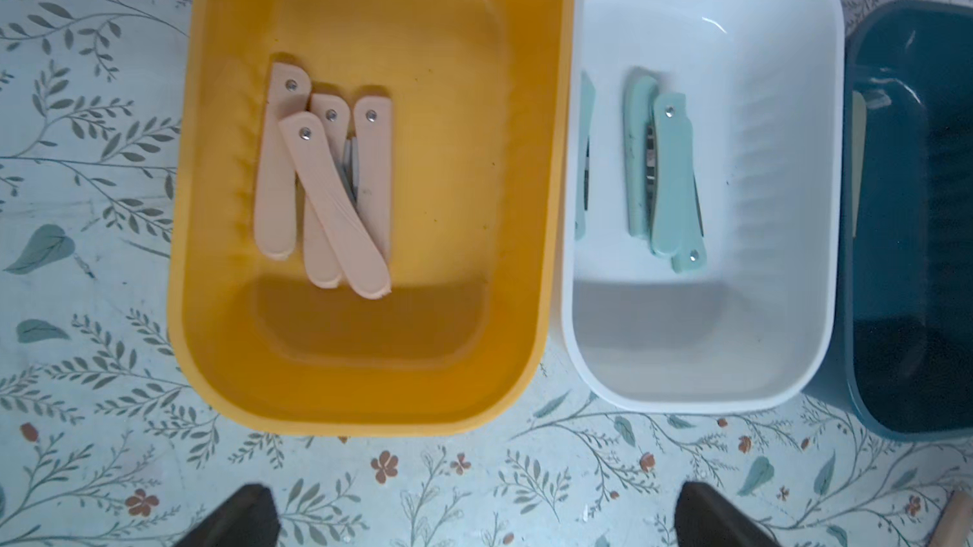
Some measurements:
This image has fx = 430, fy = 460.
The lateral shift required before the jaws line up with the dark blue box at pixel column 942, row 413 is 0.29 m to the right.
Centering the tool tip on the yellow box at pixel column 201, row 180 calls for a sideways translation of 0.12 m to the left.
The white box at pixel column 702, row 400 lies to the gripper's right.
In the tool frame, the up-or-down offset from the tool line to the yellow box at pixel column 201, row 180 is 0.04 m up.
In the gripper's forward direction, the gap from the tips to the dark blue box at pixel column 942, row 413 measures 0.15 m.
